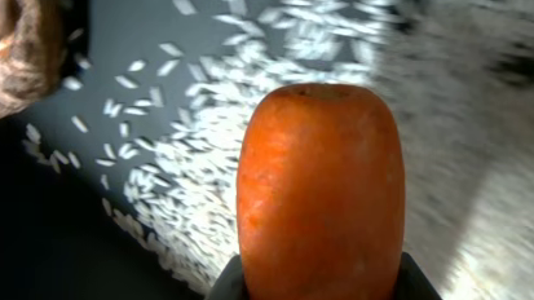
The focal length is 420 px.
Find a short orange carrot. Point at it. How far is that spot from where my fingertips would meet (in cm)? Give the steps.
Where the fingertips would meet: at (323, 277), depth ≈ 9.5 cm
Short orange carrot: at (320, 166), depth ≈ 7.3 cm
Forward = object depth − fingertip depth = 7.3 − 9.5 = -2.2 cm
Right of the fingertips ≈ 0.0 cm
Down from the fingertips ≈ -2.7 cm
Total distance = √(forward² + right² + down²) = √((-2.2)² + 0.0² + (-2.7)²) = 3.5 cm
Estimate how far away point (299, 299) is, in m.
0.077
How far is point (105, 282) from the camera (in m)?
0.145
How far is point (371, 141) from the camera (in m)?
0.075
